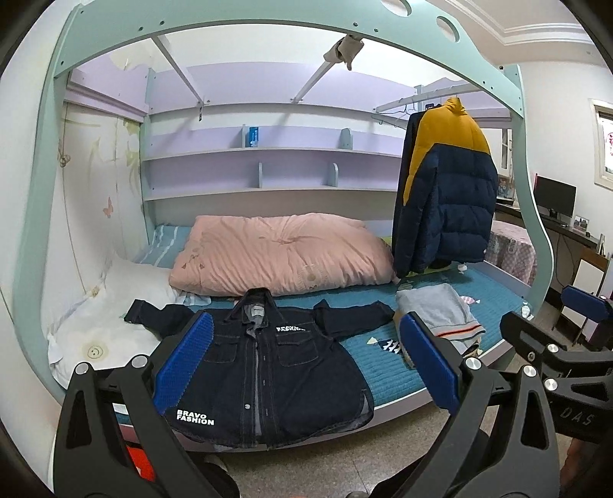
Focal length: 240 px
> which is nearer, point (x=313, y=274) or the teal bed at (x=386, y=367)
teal bed at (x=386, y=367)
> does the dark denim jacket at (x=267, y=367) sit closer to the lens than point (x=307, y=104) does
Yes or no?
yes
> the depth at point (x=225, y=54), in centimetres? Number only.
103.5
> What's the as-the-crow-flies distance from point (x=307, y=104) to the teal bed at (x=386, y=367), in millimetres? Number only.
1463
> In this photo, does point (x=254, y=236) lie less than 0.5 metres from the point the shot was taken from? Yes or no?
no
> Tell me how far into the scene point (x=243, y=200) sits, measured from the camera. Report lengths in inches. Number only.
55.5
